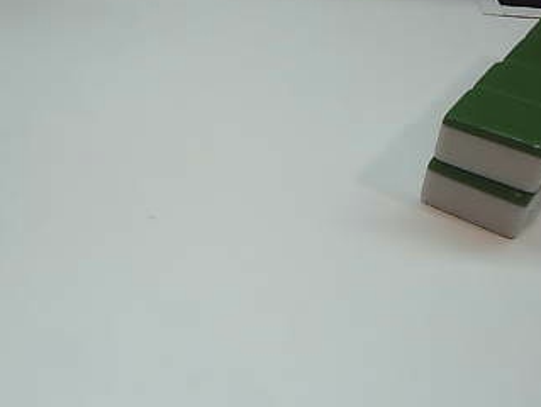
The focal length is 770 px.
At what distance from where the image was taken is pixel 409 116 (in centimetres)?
41.3

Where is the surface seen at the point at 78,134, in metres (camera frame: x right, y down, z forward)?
(-0.094, -0.034, 0.372)

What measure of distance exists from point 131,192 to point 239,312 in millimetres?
87

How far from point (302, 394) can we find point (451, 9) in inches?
13.90

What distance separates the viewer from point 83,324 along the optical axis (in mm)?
273

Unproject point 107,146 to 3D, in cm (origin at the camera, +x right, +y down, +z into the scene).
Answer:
(-7.8, -2.8, 36.6)

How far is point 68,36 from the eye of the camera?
0.46 meters

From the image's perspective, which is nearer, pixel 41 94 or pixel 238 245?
pixel 238 245

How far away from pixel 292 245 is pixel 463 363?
0.08m

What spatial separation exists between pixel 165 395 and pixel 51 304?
0.06 meters

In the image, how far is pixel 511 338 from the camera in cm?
28.9

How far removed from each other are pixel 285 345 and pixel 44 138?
0.17 meters

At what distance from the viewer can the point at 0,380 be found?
0.25m

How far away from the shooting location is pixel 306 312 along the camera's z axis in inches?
11.38

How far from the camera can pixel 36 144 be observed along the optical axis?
362 millimetres

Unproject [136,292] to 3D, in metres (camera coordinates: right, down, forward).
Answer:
(-0.051, 0.034, 0.288)

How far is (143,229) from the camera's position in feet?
1.05

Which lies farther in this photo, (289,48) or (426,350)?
(289,48)

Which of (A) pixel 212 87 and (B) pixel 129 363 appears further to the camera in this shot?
(A) pixel 212 87

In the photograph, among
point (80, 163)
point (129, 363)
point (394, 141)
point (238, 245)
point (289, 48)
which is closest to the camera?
point (129, 363)

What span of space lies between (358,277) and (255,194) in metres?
0.07

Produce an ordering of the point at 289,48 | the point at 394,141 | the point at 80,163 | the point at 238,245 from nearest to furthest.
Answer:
the point at 238,245
the point at 80,163
the point at 394,141
the point at 289,48

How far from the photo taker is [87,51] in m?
0.44
